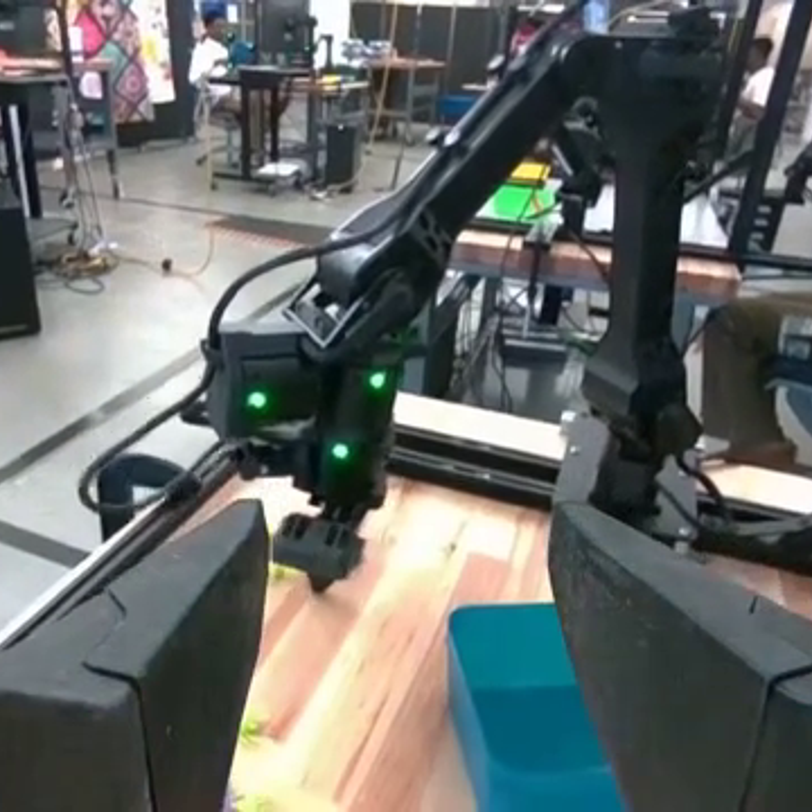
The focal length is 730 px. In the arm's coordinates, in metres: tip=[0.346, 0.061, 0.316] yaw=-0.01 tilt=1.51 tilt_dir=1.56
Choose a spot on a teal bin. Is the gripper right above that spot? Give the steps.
Teal bin: pixel (528, 720)
Where the gripper would land: below the picture
Error right in the picture ≈ 0.120 m
Error up in the picture ≈ 0.264 m
Picture right, in the arm's axes = (cos(yaw), sin(yaw)) = (cos(-0.01), sin(-0.01)) = (1.000, -0.010)
Picture up, in the arm's axes = (-sin(yaw), cos(yaw)) = (0.010, 1.000)
Move = error right * picture right + error up * picture up = 0.120 * (1.000, -0.010) + 0.264 * (0.010, 1.000) = (0.123, 0.263) m
Goal = tip + move = (0.346, 0.061) + (0.123, 0.263) = (0.469, 0.324) m
Length of the move = sqrt(0.123^2 + 0.263^2) = 0.290 m
Lined up (within 0.02 m)? 0.290 >= 0.02, so no
